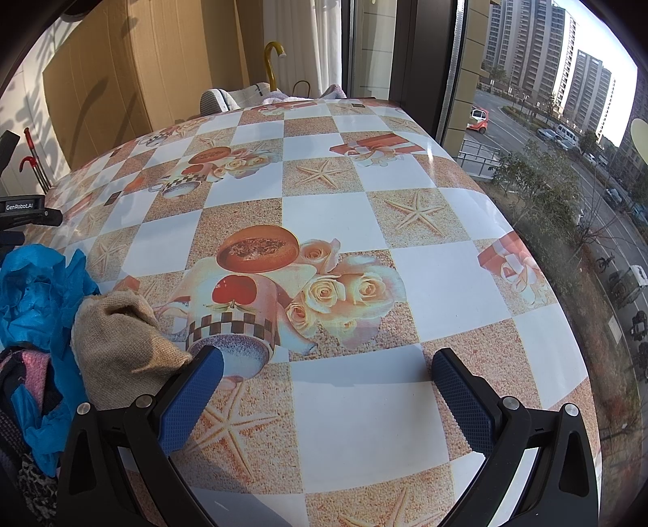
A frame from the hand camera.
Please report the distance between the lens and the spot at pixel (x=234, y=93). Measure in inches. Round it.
20 inches
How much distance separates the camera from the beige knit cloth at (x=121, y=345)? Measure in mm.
83 millimeters
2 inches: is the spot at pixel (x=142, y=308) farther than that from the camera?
Yes
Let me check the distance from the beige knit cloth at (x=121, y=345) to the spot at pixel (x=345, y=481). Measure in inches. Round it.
5 inches
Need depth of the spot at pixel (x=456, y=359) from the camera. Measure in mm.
92 millimeters
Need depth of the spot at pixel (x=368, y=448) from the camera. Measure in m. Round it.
0.09 meters
